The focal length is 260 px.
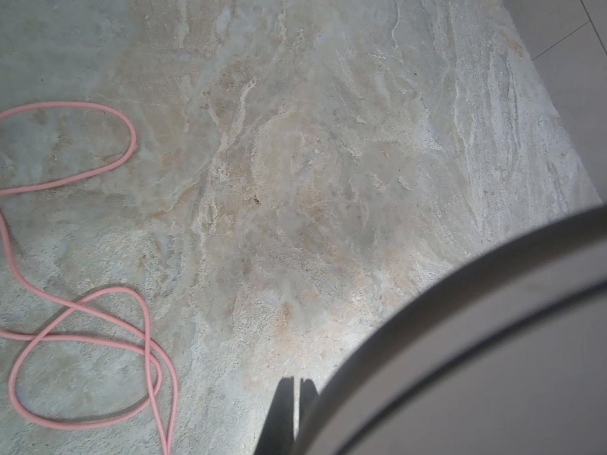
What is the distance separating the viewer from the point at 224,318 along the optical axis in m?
0.255

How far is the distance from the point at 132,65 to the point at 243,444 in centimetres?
37.4

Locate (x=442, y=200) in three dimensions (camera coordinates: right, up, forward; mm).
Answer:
(187, 33, 359)

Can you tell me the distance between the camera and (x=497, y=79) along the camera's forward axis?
0.423m

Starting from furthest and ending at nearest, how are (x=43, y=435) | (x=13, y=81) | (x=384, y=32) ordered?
(x=384, y=32) > (x=13, y=81) > (x=43, y=435)

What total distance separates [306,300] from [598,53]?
0.595 metres

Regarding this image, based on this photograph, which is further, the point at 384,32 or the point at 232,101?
the point at 384,32

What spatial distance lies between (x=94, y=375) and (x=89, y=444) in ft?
0.175

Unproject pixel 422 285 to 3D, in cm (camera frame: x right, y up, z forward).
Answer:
(15.0, -7.0, 33.1)

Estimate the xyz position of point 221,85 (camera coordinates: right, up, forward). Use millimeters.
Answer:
(-92, 145, 290)

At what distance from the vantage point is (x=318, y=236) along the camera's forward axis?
29.8 cm

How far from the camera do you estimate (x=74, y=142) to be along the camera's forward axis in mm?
239

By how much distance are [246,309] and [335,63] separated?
0.985ft

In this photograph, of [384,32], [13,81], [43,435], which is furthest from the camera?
[384,32]

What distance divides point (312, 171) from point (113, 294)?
0.768 feet

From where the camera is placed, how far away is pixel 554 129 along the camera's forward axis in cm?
44.7

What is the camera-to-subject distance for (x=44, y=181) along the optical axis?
0.747 ft

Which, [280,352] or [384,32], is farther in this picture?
[384,32]

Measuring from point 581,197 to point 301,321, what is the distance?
0.505 m

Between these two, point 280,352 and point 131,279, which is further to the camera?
point 280,352

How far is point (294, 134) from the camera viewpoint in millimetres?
308

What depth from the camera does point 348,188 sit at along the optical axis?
12.54 inches

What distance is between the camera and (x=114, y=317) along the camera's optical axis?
22.8cm
